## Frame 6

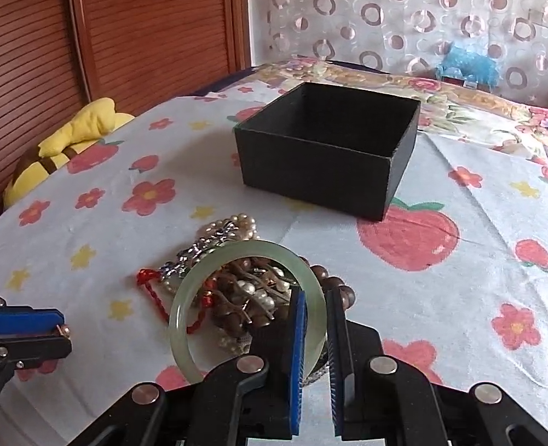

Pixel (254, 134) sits 254 millimetres from the camera.
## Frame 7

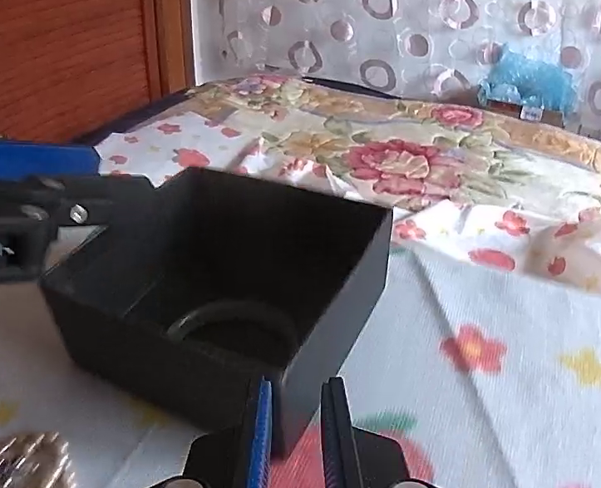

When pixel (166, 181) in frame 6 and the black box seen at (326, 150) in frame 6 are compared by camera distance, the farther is pixel (166, 181) in frame 6.
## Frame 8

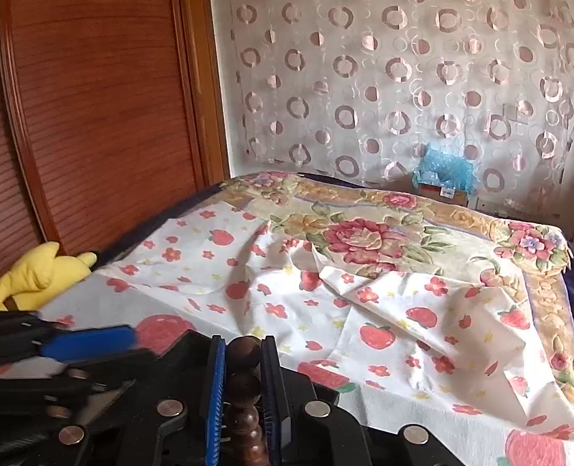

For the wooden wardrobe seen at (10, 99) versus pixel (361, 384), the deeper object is the wooden wardrobe seen at (10, 99).
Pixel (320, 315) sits 695 millimetres from the camera.
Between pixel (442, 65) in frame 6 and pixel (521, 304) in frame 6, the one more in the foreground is pixel (521, 304) in frame 6.
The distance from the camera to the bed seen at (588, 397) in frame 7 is 218 millimetres.
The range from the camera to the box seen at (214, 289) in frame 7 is 286 millimetres.
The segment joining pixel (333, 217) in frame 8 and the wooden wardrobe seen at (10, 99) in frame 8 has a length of 1090 millimetres.
